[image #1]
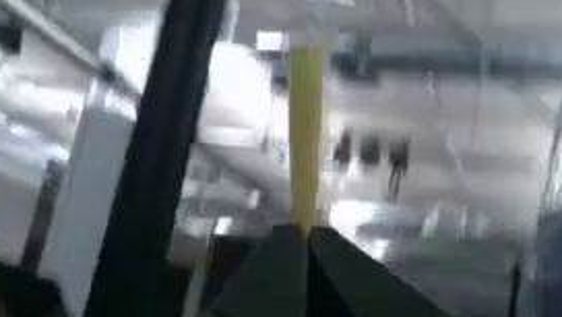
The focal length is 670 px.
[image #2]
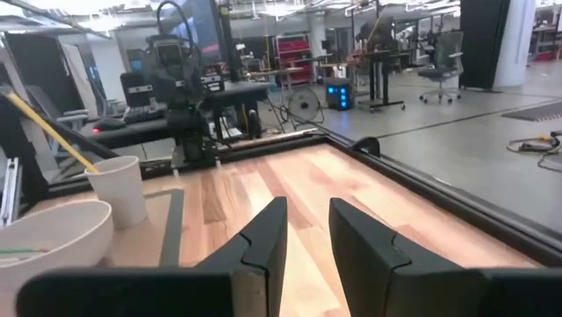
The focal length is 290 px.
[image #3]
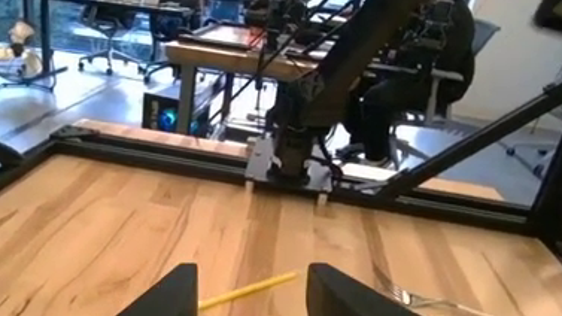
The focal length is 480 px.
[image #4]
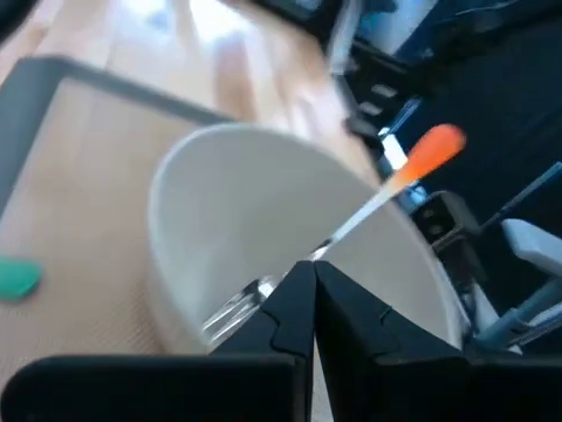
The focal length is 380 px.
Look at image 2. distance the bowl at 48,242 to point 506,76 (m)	6.44
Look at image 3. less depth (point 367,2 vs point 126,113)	point 367,2
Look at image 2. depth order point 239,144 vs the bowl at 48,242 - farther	point 239,144
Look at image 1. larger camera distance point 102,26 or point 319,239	point 102,26
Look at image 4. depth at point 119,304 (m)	0.18
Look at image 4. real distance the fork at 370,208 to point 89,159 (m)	0.17
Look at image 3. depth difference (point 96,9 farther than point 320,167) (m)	3.12
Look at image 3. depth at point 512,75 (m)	3.97
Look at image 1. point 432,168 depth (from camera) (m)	4.92
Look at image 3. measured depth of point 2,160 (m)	0.62
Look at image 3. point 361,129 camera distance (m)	2.67
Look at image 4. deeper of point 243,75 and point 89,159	point 243,75
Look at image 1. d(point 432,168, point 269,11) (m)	1.79
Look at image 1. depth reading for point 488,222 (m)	4.98
